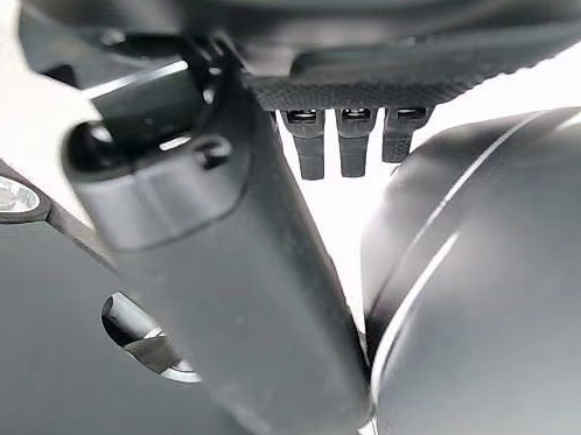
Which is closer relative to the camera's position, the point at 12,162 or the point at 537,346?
the point at 537,346

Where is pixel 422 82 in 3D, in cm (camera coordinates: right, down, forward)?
(2.6, -2.6, 6.6)

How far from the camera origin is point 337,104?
86 millimetres

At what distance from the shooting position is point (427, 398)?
71mm

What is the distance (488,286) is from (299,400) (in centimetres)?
5.3

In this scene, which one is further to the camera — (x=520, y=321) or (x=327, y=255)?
(x=327, y=255)

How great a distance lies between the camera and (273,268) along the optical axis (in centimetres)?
6.8

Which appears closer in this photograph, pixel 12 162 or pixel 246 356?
pixel 246 356

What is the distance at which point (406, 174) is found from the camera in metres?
0.13

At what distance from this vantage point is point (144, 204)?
2.29 inches

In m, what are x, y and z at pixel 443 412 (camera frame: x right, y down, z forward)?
(0.030, 0.038, 0.067)

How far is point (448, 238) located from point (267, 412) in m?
0.06

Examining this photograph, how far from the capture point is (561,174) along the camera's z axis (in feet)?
0.23

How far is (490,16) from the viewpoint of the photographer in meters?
0.05

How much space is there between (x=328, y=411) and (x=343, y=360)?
17mm

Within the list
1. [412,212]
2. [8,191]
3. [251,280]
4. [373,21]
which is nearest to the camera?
[373,21]

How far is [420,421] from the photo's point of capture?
0.234 ft

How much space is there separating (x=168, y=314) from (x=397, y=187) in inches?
3.73

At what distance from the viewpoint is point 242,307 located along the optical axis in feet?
0.23

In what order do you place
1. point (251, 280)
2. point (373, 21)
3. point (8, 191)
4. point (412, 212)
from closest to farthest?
point (373, 21) < point (251, 280) < point (412, 212) < point (8, 191)

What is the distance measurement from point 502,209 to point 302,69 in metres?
0.05

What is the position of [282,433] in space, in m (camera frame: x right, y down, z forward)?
(-0.002, 0.057, 0.093)
